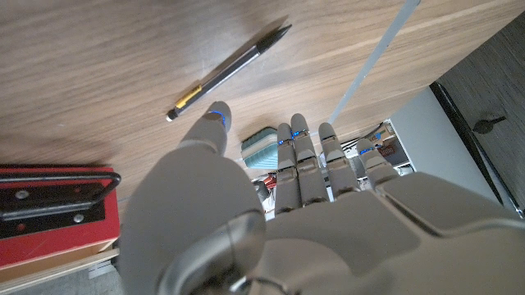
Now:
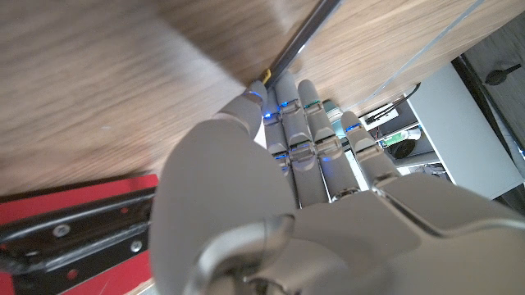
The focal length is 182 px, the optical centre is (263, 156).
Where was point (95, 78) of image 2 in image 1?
[47, 95]
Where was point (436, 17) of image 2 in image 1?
[331, 75]
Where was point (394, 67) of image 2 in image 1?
[326, 107]
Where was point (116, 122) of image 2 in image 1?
[68, 122]
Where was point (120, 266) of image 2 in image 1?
[61, 230]
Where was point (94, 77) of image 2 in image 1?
[46, 94]
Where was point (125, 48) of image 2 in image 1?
[63, 81]
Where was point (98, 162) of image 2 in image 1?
[59, 150]
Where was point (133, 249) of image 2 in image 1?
[75, 220]
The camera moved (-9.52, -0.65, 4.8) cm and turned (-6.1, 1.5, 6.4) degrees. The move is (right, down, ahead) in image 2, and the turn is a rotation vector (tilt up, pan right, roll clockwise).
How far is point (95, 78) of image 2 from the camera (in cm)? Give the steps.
Same point in image 1: (47, 95)
Lens distortion: small, but non-square pixels can throw off triangulation
Depth ≈ 7.8 cm
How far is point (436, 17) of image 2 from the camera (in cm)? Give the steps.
Same point in image 1: (331, 75)
Lens distortion: small, but non-square pixels can throw off triangulation
Depth ≈ 17.0 cm
